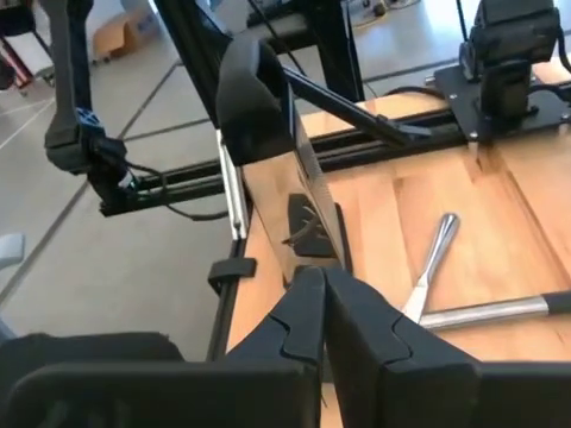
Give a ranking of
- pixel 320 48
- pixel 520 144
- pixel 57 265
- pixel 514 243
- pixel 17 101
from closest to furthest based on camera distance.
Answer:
pixel 514 243
pixel 520 144
pixel 320 48
pixel 57 265
pixel 17 101

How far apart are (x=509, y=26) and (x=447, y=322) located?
1.073 ft

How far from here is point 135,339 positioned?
2.251 ft

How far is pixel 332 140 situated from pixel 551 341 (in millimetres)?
380

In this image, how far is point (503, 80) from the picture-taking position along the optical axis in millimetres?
460

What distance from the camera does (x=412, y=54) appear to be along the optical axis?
2680mm

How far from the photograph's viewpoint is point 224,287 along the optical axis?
1.526 feet

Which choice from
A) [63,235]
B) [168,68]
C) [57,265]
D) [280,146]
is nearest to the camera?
[280,146]

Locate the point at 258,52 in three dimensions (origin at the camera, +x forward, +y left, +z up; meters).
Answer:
(0.326, 0.022, 0.136)

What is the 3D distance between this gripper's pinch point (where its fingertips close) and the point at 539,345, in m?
0.296

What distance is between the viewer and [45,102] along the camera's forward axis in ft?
14.754

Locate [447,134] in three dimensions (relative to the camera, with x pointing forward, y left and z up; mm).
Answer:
(515, -218, 106)

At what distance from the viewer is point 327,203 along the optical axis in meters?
0.428

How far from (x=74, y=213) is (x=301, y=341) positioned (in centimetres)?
271.3

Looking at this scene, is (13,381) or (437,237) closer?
(437,237)

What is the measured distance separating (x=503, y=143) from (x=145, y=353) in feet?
2.090

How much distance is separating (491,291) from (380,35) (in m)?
3.157

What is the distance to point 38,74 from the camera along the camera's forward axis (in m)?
4.935

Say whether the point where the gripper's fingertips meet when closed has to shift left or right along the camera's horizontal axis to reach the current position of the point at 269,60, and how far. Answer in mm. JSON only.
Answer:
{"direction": "left", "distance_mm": 26}

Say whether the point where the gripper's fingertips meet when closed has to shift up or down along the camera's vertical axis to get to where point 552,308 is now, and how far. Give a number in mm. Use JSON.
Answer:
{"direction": "down", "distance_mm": 59}

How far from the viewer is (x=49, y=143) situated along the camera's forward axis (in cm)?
56.6

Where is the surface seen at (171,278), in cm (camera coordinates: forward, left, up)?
(171.9, 50.4, -28.8)

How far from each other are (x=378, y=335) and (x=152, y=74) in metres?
4.514

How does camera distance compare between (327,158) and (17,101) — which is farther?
(17,101)

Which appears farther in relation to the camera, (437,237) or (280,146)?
(437,237)

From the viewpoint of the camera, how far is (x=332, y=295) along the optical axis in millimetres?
86

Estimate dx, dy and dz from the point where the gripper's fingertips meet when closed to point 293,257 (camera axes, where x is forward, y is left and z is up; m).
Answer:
(0.286, 0.004, -0.025)
